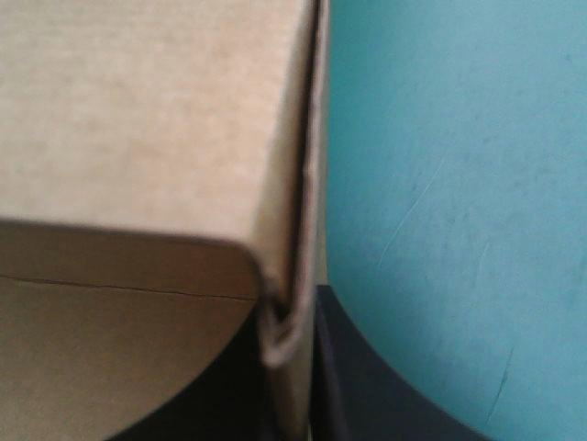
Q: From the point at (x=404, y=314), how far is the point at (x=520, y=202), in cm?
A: 8.4
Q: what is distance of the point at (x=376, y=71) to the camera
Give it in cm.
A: 29.9
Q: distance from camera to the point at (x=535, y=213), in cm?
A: 23.3
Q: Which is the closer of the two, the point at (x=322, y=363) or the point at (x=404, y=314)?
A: point at (x=322, y=363)
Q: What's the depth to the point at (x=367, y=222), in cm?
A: 25.8
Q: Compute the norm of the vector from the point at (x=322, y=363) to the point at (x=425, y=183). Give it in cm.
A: 19.0
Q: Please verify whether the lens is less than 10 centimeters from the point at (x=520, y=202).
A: no
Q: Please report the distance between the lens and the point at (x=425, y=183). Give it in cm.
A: 25.8
